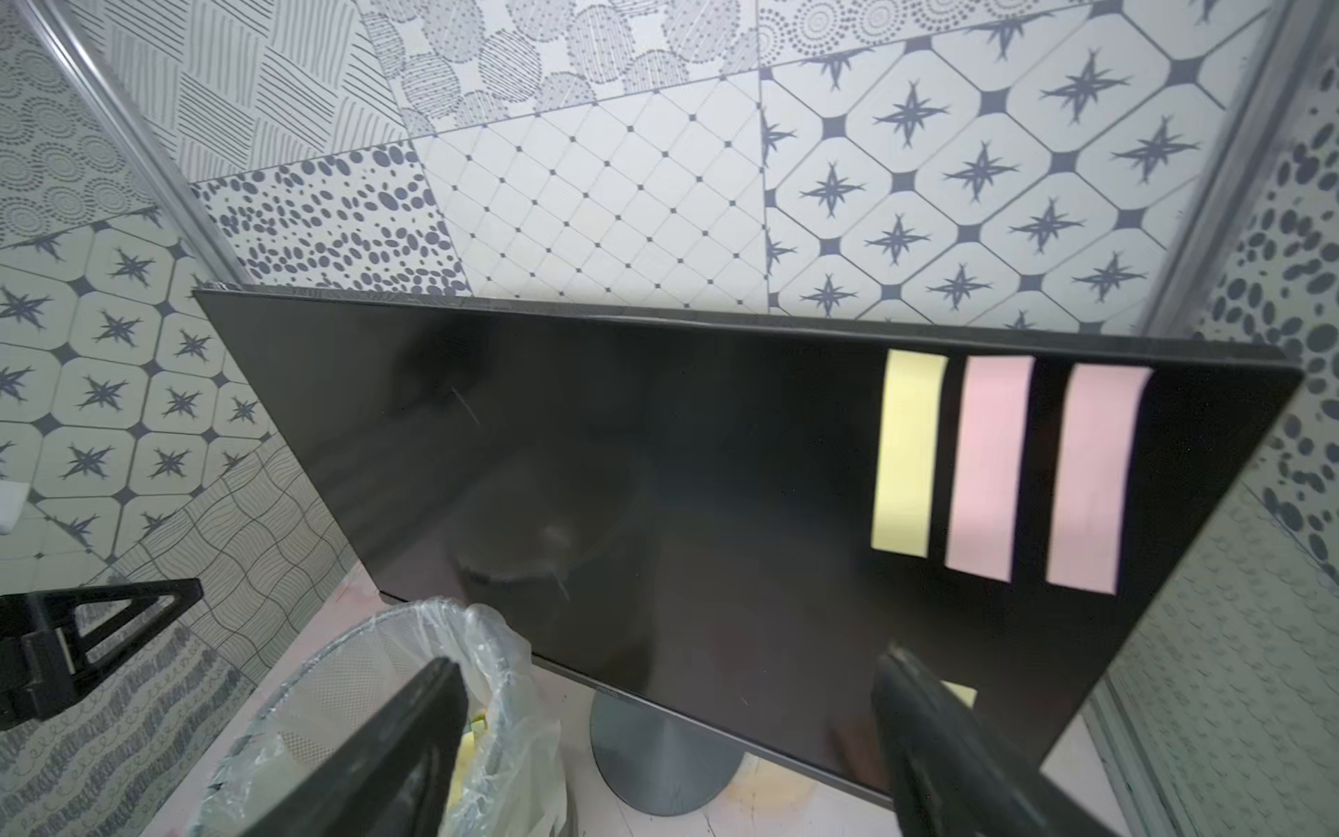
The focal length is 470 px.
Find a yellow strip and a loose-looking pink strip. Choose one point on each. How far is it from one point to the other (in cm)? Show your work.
Yellow strip: at (913, 373), depth: about 18.2 cm
Loose-looking pink strip: at (1104, 393), depth: about 16.0 cm
Difference across the image: about 5.5 cm
Depth difference = 18.2 - 16.0 = 2.2 cm
Distance = sqrt(difference across the image^2 + depth difference^2) = sqrt(5.5^2 + 2.2^2) = 5.9 cm
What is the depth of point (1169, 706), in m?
0.50
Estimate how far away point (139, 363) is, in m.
0.63
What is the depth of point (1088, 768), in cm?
47.9
